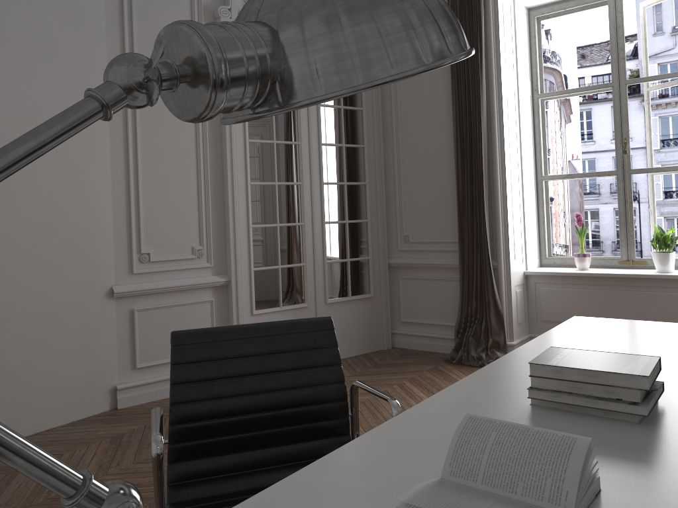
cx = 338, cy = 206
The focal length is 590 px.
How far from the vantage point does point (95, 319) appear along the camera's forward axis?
383 cm

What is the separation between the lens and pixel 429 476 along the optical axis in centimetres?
105

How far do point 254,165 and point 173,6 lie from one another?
1.30m

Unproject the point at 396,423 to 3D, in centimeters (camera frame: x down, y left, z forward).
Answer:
(49, -13, 133)

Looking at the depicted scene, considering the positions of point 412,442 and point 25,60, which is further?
point 25,60

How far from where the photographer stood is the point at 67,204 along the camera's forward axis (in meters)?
3.71

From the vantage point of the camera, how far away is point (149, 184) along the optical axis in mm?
4114

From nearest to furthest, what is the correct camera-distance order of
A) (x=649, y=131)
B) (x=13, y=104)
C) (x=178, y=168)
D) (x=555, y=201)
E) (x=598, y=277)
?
(x=13, y=104) → (x=178, y=168) → (x=598, y=277) → (x=649, y=131) → (x=555, y=201)

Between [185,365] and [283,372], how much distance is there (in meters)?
0.27

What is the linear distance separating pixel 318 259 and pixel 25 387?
2301 millimetres

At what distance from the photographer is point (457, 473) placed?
996 millimetres

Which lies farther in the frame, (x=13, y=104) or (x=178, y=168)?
(x=178, y=168)

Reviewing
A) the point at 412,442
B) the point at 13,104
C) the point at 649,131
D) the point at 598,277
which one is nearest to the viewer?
the point at 412,442

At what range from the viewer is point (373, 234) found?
527 centimetres

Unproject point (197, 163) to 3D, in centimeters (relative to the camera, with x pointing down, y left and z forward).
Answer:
(-32, 105, 434)

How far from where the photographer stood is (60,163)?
3.69 meters

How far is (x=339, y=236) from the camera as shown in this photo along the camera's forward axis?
198 inches

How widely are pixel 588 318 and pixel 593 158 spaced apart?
18.8ft

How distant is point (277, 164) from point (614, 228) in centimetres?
494

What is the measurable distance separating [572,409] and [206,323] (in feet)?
11.0

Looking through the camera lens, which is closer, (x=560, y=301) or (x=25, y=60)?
(x=25, y=60)

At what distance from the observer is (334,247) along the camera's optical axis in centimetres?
500

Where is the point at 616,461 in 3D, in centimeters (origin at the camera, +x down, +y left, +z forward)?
(47, -51, 108)
